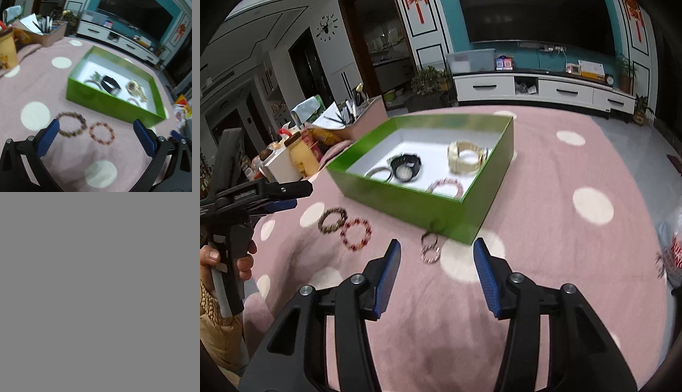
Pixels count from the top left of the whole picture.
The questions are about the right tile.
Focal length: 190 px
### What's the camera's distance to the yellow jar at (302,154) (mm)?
425 mm

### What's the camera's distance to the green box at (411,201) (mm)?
200 mm

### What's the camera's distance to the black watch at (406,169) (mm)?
301 mm

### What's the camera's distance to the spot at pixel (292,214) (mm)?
339 mm

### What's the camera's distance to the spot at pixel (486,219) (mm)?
227 mm

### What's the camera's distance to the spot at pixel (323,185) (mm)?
396 mm

